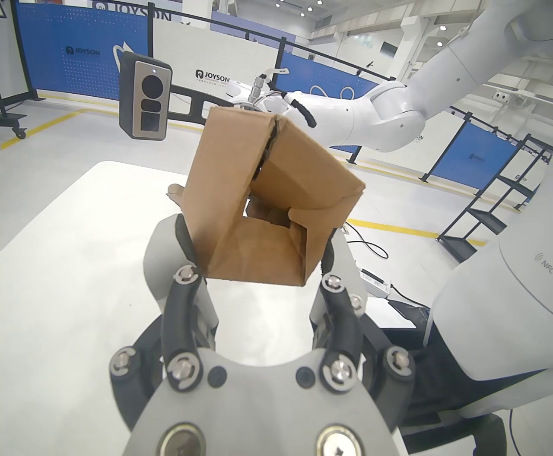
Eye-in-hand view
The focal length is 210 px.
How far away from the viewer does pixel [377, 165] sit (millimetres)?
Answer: approx. 3440 millimetres
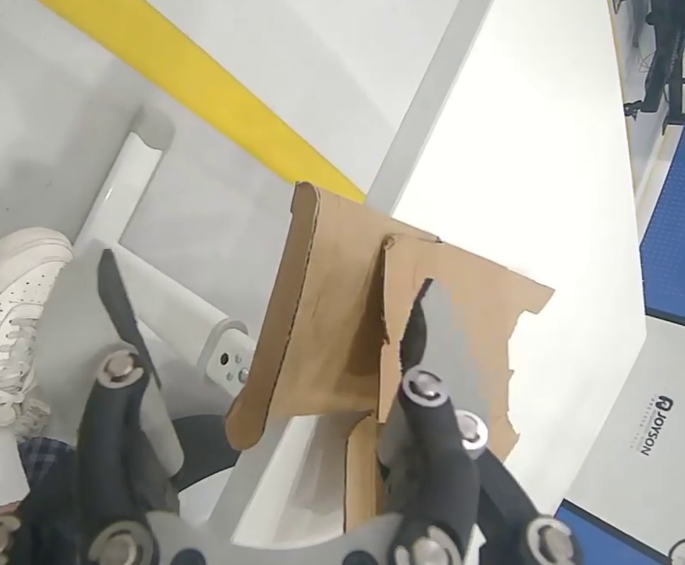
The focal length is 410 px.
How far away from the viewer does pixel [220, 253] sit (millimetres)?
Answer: approx. 808 millimetres
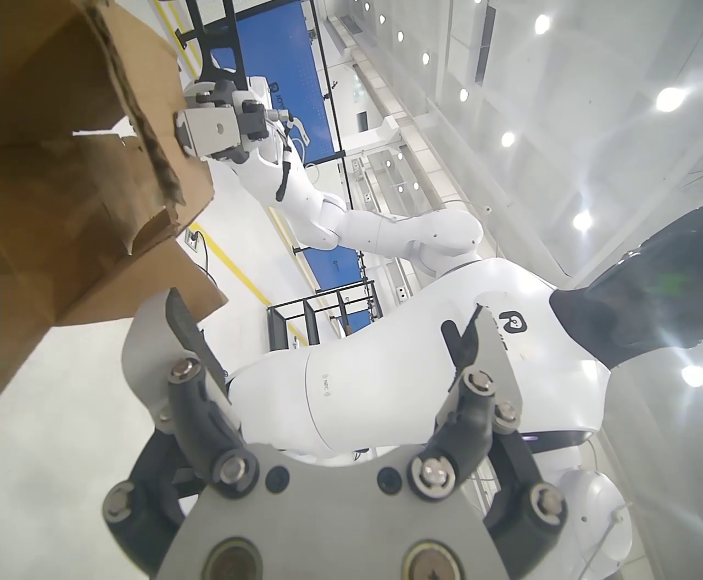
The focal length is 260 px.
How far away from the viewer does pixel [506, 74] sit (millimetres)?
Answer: approx. 3538 millimetres
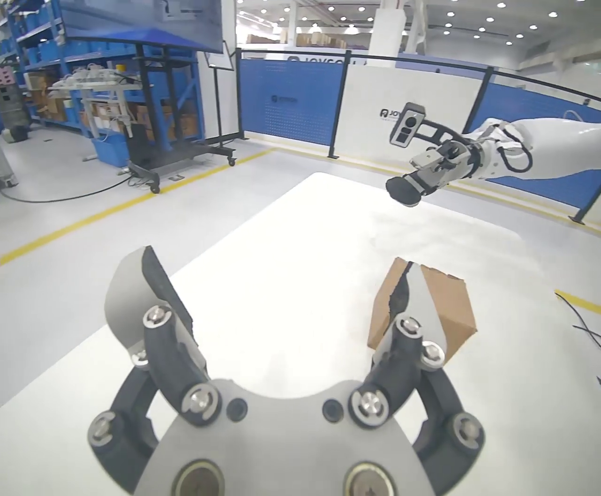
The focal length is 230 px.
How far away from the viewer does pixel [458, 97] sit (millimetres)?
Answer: approx. 2153 millimetres
